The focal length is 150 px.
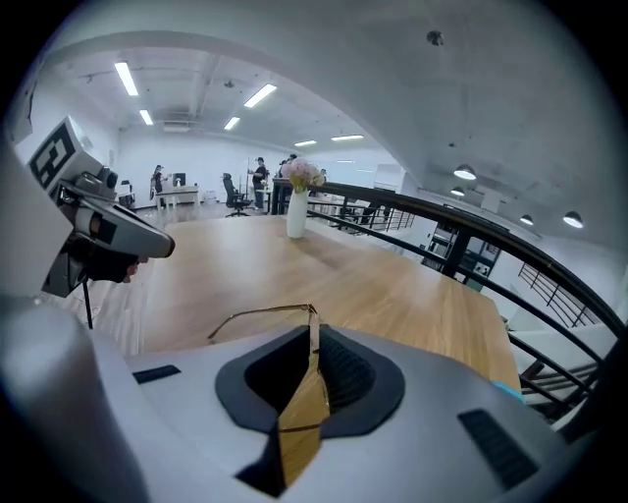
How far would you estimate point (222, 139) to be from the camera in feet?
13.658

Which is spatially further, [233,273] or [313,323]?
[233,273]

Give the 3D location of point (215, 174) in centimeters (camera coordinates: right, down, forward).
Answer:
(-367.9, -289.9, 452.3)

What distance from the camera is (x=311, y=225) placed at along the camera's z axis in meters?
0.817

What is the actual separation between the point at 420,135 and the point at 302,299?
4584 millimetres

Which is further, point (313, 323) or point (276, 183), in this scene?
point (276, 183)

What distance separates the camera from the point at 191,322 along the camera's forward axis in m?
0.175

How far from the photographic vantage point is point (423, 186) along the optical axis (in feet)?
15.967

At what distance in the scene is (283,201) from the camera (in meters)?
1.399

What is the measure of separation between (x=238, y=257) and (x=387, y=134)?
323.8 centimetres

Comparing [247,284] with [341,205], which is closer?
[247,284]

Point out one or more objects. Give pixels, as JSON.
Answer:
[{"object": "glasses", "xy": [280, 308]}]

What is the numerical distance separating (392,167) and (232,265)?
5354 mm

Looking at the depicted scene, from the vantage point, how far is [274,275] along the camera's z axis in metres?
0.331

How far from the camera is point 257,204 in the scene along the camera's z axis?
14.242 feet

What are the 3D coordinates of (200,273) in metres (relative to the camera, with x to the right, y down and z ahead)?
(-0.256, 0.047, 0.283)

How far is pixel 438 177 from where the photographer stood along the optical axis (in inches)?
166.85

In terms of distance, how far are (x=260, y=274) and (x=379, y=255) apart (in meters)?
0.434
